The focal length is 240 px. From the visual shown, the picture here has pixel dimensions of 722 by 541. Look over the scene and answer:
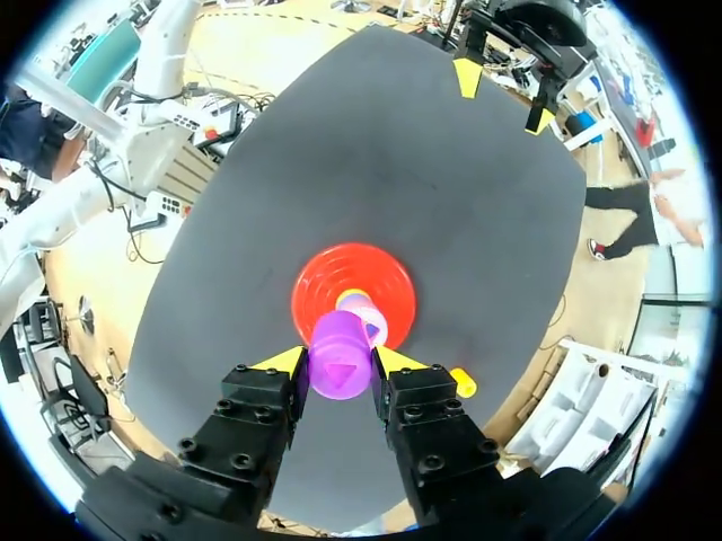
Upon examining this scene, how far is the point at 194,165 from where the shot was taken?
48.7cm

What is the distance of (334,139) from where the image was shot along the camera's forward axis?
34.0 cm

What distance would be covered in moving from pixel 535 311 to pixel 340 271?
36.1 centimetres

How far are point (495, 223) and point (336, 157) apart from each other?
27.8cm

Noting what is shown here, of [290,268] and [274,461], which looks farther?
[290,268]

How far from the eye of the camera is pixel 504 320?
332 millimetres

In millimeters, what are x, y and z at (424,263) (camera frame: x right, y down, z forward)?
(112, 0, 336)

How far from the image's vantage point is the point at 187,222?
33.9 centimetres

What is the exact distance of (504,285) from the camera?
33.3 cm

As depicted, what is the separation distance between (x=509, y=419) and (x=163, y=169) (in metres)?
2.066

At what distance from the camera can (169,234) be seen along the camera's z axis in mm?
777

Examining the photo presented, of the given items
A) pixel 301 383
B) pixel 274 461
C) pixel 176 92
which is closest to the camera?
pixel 274 461

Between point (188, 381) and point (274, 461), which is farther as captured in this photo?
point (188, 381)

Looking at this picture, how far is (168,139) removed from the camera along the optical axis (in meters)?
0.349

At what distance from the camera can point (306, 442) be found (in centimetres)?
33.1

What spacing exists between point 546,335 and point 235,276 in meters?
1.651

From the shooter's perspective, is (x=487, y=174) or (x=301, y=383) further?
(x=487, y=174)

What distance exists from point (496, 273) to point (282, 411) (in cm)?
37.6

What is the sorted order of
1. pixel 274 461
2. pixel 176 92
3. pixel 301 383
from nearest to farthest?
pixel 274 461
pixel 301 383
pixel 176 92

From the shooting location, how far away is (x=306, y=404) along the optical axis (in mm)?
333

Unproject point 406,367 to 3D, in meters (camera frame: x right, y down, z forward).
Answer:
(0.025, 0.044, 0.091)

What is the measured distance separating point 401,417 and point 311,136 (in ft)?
1.248

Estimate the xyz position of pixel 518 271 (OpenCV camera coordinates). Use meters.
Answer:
(0.292, 0.013, 0.333)
